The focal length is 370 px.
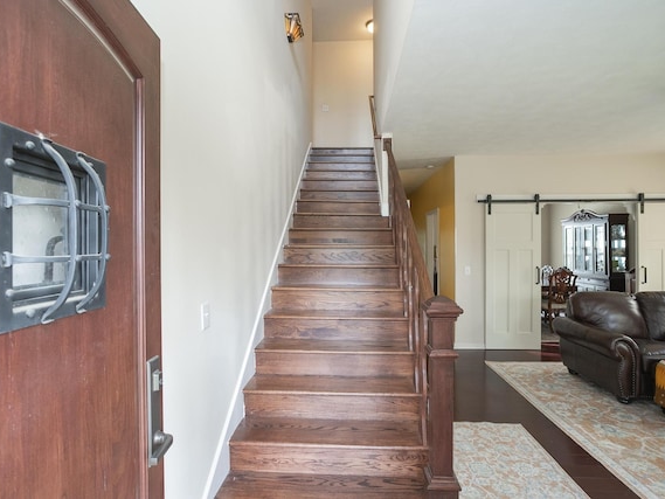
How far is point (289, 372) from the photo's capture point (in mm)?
2524

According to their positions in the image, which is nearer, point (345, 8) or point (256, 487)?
point (256, 487)

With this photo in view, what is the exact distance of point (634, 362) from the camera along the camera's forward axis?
321 cm

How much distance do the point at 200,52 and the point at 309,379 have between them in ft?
6.45

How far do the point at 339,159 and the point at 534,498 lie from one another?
456cm

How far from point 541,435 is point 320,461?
1.86 meters

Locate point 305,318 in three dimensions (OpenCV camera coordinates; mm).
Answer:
(-201, 519, 2765)

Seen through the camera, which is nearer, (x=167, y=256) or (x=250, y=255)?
(x=167, y=256)

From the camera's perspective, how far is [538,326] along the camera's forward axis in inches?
201

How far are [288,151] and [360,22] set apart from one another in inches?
156

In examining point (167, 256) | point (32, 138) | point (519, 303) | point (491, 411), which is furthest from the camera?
point (519, 303)

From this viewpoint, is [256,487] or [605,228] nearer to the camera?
[256,487]

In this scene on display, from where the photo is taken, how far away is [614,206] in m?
6.62

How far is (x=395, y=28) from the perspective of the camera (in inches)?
107

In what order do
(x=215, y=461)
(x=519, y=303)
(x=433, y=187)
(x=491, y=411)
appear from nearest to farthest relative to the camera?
(x=215, y=461), (x=491, y=411), (x=519, y=303), (x=433, y=187)

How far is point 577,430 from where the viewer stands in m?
2.83

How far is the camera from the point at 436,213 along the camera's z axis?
6.32 m

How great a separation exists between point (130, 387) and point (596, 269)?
332 inches

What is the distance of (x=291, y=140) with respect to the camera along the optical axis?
408 cm

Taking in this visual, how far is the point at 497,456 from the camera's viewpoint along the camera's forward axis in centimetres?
249

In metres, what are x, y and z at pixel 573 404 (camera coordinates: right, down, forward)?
(2.20, 1.42, 3.31)

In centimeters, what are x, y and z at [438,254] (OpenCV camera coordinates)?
(181, 8, 620)

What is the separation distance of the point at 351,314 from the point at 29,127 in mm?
2523
